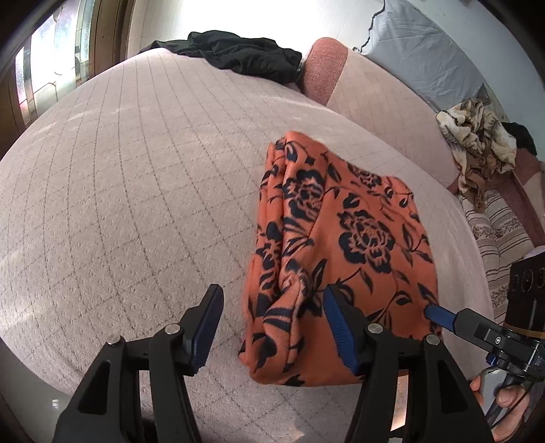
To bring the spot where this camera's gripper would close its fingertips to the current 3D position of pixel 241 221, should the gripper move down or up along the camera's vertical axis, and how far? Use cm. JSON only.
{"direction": "up", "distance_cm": 4.6}

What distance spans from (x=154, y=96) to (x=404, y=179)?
0.544m

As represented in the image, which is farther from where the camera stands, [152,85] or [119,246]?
[152,85]

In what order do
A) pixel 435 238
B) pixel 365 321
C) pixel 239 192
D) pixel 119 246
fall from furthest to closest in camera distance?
pixel 435 238 > pixel 239 192 > pixel 119 246 > pixel 365 321

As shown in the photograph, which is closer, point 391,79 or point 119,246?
point 119,246

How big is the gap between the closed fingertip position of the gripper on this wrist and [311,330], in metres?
0.037

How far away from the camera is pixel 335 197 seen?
7.00 inches

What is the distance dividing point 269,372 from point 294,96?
529mm

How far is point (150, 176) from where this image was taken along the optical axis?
6.88 inches

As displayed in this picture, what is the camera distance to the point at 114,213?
144mm

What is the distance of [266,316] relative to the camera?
4.31 inches

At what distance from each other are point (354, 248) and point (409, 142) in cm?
57.4

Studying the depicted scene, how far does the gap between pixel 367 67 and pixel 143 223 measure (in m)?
0.624

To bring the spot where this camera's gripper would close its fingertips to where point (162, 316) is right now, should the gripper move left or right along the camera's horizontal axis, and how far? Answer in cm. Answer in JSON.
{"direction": "left", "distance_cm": 7.6}

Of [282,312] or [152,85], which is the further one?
[152,85]

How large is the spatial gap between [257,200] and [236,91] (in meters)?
0.277

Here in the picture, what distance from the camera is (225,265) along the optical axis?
0.524 ft

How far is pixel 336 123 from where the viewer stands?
0.424m

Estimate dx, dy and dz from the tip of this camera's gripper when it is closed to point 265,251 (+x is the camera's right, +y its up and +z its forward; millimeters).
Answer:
(-4, 23, 11)

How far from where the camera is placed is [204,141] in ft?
0.741

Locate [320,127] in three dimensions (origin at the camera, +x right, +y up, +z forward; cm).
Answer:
(9.7, 21.1, 37.0)

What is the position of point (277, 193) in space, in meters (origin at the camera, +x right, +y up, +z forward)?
(0.005, 0.034, 0.170)

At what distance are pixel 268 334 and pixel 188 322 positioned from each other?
0.150 ft

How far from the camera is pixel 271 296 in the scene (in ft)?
0.399

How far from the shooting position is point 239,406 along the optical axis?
10.5 cm

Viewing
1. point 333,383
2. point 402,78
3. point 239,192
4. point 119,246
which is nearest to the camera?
point 333,383

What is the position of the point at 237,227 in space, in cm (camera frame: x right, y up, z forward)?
(-2.9, 0.6, 18.2)
